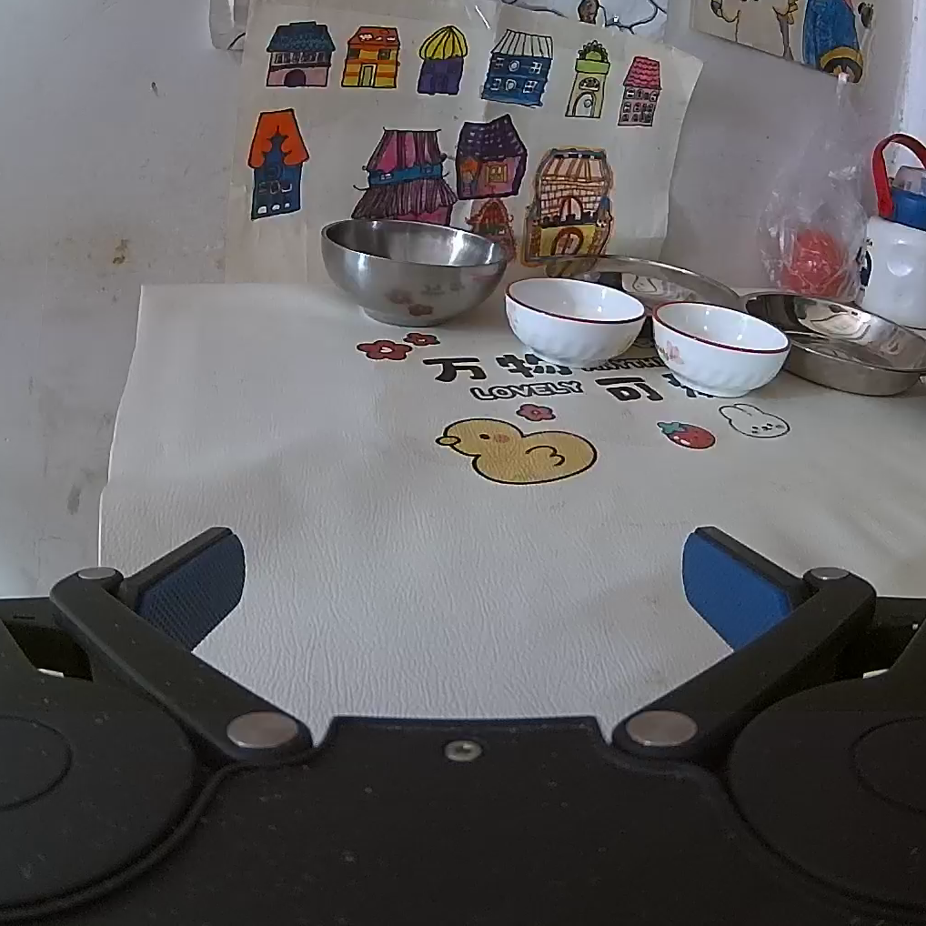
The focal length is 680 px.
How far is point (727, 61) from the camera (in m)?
0.55
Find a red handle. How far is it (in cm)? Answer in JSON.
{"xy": [877, 164], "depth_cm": 57.0}
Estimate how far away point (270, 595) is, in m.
0.21
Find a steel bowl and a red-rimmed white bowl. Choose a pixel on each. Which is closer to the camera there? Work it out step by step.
Steel bowl: pixel (412, 275), depth ≈ 41.5 cm
Red-rimmed white bowl: pixel (720, 353), depth ≈ 36.2 cm
Compare the depths: 36.2 < 41.5
Answer: red-rimmed white bowl
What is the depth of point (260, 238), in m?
0.49
